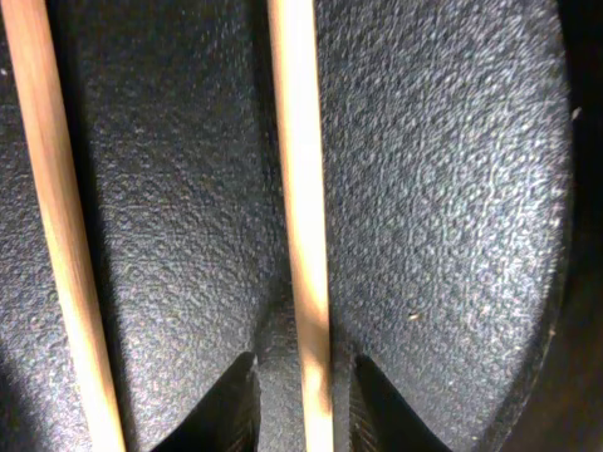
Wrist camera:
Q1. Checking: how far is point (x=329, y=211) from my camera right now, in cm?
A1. That's 8.1 centimeters.

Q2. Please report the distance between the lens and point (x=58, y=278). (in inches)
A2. I'd say 3.5 inches.

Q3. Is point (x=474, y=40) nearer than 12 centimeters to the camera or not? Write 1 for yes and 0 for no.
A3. 1

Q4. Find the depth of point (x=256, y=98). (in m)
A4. Its depth is about 0.072 meters.

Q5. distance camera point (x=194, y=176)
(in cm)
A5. 7.9 centimeters.

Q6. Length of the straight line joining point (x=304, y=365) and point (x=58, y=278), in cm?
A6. Roughly 5.8 centimeters.

